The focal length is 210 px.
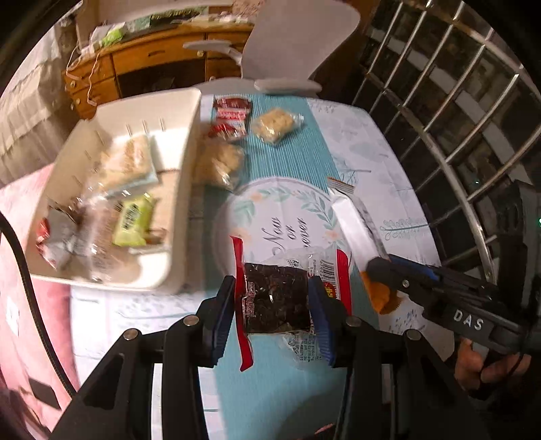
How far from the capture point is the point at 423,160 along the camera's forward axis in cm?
46.3

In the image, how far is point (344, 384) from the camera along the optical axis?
0.684 feet

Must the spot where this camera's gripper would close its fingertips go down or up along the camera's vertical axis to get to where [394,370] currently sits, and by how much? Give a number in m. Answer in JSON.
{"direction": "down", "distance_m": 0.024}

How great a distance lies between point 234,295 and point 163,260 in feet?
0.60

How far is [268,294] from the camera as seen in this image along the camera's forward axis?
107mm

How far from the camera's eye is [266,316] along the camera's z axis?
0.10 meters

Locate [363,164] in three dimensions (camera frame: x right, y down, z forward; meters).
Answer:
(0.196, -0.134, 0.385)

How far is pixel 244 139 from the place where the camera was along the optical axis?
35.7 cm

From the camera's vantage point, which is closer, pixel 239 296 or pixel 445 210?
pixel 239 296

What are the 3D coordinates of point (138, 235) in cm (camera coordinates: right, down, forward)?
(-14.8, 0.7, 20.2)

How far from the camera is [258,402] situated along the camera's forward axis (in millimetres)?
188

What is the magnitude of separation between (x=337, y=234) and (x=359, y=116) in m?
0.39

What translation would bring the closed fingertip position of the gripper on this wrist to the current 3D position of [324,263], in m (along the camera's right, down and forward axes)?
(0.039, -0.011, 0.010)

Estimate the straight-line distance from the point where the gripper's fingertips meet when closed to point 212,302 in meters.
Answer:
0.05

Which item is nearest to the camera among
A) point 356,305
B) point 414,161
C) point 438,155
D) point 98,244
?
point 98,244

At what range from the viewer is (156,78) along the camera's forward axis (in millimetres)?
1066

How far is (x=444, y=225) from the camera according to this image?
425 millimetres

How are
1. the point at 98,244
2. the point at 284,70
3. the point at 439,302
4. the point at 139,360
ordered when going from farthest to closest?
the point at 284,70 > the point at 98,244 > the point at 439,302 > the point at 139,360

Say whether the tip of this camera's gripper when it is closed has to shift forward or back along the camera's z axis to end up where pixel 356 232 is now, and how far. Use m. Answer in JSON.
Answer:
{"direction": "forward", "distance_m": 0.038}

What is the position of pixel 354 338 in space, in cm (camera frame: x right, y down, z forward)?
(3.3, 4.3, 6.9)

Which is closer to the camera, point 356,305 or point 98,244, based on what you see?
point 98,244

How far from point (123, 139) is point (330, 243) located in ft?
1.43

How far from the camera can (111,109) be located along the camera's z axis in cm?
25.7

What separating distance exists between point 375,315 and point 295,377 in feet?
0.47

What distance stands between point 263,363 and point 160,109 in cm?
42.9

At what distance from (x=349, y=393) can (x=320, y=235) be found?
0.853 feet

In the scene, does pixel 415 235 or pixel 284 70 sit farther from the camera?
pixel 284 70
